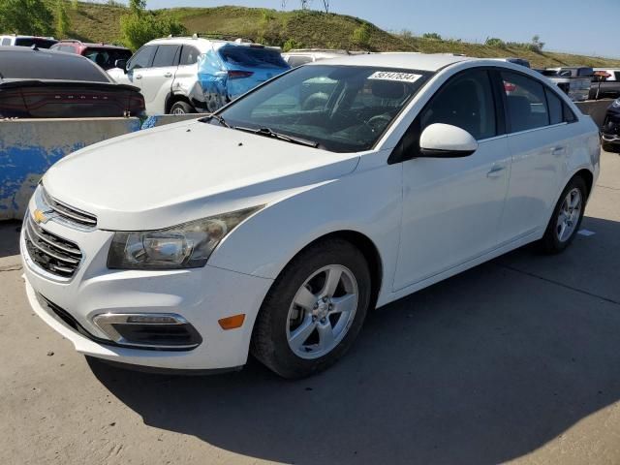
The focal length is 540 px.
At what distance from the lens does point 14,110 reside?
5387 mm

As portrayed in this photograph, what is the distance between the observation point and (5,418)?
2535mm

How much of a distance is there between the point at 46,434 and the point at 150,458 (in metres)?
0.52

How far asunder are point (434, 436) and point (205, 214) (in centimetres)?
152

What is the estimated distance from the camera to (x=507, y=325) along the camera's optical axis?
368 cm

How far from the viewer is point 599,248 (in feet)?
17.4

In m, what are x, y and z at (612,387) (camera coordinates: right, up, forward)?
(1.72, -0.89, 3.05)

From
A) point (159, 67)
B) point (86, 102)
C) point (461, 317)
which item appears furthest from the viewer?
point (159, 67)

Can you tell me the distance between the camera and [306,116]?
3.51m

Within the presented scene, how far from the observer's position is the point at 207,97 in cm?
881

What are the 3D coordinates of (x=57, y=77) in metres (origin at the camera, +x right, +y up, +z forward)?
(-3.10, 1.90, 6.59)

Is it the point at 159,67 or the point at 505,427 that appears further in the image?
the point at 159,67

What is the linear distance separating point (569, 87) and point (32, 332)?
63.7 ft

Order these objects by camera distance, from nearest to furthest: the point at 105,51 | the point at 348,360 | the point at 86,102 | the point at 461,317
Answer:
the point at 348,360 → the point at 461,317 → the point at 86,102 → the point at 105,51

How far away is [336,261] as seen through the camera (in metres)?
2.78

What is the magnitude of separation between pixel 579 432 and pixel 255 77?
7531 millimetres

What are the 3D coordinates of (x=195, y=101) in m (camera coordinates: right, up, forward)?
(-1.92, 2.20, 8.98)

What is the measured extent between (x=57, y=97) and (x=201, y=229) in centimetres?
417

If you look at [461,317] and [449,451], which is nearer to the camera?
[449,451]

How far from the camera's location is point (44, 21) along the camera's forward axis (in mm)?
32594

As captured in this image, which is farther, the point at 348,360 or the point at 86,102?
the point at 86,102

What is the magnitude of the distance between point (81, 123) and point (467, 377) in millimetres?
4324

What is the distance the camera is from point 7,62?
6.46 meters
